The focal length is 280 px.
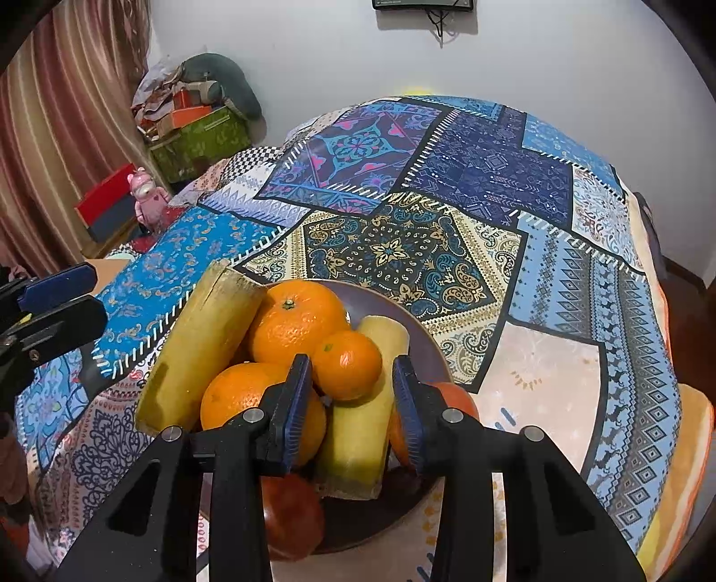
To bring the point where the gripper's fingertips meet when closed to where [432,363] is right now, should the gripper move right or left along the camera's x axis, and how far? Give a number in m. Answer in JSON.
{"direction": "right", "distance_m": 0.052}

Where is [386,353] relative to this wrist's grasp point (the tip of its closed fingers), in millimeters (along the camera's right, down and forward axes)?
(20, -4, 28)

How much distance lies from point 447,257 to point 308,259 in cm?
13.0

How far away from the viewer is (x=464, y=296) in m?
0.22

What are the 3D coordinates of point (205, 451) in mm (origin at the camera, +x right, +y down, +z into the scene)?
(-43, 45, 64)

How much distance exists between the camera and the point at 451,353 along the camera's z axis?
189 millimetres

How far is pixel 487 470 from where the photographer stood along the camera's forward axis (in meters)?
0.05

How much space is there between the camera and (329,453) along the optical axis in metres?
0.12

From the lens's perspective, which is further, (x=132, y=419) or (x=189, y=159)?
(x=189, y=159)

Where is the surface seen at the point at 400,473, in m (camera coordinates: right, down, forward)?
(0.027, 0.096, 0.127)

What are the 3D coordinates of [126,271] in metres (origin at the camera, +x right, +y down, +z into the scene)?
(-0.301, -0.035, 0.281)

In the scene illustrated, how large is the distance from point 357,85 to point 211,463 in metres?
1.39

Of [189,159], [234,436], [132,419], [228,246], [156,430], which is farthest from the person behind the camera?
[189,159]

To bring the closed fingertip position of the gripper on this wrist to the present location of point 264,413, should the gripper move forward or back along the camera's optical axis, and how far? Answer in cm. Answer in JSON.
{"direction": "back", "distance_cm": 5.1}

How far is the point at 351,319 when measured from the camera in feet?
0.64

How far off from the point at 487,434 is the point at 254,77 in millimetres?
1685

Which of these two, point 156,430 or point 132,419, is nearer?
point 156,430

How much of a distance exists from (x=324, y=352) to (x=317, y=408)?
28 millimetres

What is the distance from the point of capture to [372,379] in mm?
130

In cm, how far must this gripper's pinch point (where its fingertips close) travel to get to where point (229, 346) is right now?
6.6

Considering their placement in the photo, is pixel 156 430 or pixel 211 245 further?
pixel 211 245

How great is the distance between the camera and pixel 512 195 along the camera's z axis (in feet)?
0.88

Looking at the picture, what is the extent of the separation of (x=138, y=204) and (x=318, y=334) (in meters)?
0.94

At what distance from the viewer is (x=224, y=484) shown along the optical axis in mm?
50

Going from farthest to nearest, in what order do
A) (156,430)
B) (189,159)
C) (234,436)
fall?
(189,159) > (156,430) > (234,436)

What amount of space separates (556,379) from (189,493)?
0.685ft

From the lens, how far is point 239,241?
12.05 inches
